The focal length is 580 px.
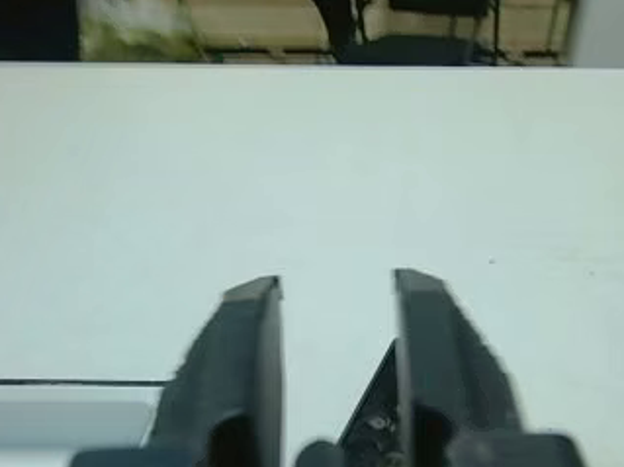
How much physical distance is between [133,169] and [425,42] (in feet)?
6.235

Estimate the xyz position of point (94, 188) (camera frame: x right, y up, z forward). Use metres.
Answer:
(-0.138, 0.027, 0.382)

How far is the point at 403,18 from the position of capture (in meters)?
2.428

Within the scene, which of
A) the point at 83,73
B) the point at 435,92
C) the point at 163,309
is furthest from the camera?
the point at 83,73

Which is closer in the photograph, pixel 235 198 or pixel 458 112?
pixel 235 198

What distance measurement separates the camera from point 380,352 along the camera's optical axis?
23.3 cm

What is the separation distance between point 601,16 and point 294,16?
3.911 feet

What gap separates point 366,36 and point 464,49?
0.510 m

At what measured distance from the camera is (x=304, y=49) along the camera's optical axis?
99.09 inches

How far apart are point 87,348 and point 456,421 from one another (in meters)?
0.201

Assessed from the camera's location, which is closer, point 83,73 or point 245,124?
point 245,124

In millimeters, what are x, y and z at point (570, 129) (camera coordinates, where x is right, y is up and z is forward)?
(204, 81, 464)

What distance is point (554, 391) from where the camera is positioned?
0.209m

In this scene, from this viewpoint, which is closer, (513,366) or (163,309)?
(513,366)

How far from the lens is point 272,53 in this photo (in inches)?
100.00

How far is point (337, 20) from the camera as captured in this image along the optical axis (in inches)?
85.59

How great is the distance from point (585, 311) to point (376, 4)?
92.88 inches

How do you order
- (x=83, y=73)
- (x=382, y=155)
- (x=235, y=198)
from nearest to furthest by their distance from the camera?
(x=235, y=198)
(x=382, y=155)
(x=83, y=73)

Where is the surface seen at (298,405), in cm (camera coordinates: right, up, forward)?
(-0.5, -6.3, 20.8)

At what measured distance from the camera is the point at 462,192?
0.368m

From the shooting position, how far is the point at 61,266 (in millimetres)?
299

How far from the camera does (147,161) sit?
42.4 cm

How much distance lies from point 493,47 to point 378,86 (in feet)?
6.516
